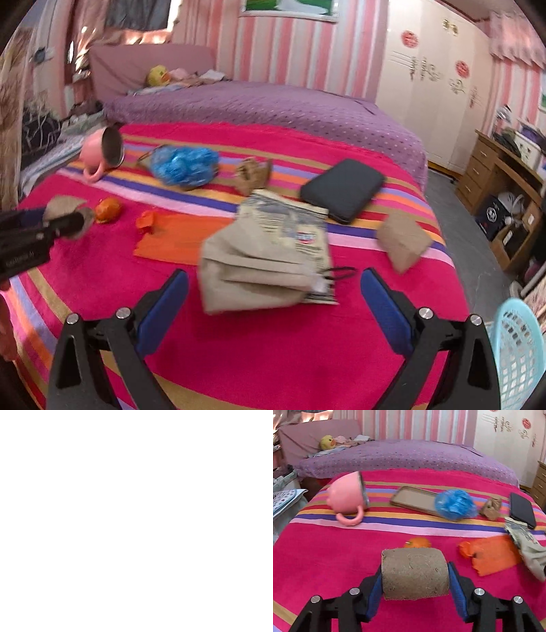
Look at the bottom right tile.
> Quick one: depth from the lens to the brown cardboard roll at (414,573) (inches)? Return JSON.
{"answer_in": 4.1}
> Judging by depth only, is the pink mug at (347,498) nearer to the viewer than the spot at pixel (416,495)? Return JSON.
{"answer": true}
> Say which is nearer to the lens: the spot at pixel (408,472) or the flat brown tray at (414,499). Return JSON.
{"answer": "flat brown tray at (414,499)"}
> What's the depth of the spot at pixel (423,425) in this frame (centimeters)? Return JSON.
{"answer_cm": 225.9}
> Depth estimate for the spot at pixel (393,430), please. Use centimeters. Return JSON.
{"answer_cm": 237.6}
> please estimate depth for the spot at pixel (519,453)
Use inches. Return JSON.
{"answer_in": 67.0}
